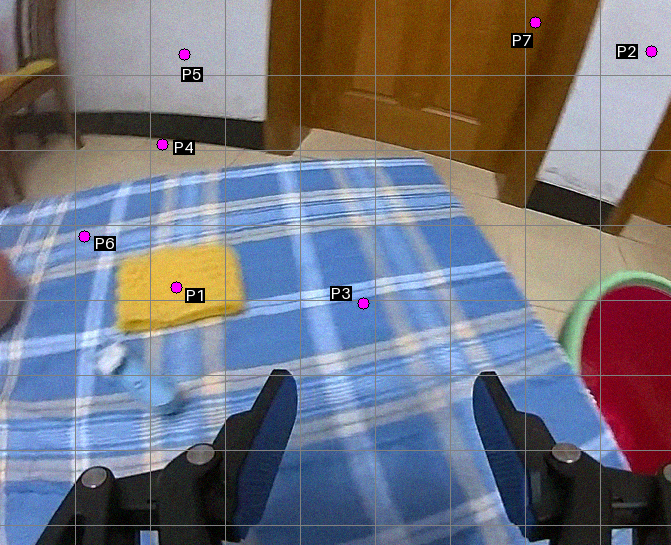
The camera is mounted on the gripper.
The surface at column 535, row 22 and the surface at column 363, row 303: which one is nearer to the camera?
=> The surface at column 363, row 303
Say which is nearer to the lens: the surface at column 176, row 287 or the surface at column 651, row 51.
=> The surface at column 176, row 287
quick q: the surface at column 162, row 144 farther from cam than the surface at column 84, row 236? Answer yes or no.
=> Yes
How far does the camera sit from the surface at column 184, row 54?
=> 47.1 inches
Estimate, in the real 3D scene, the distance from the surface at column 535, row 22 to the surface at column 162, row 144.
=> 59.1 inches
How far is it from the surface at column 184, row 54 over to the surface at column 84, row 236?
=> 49.5 inches
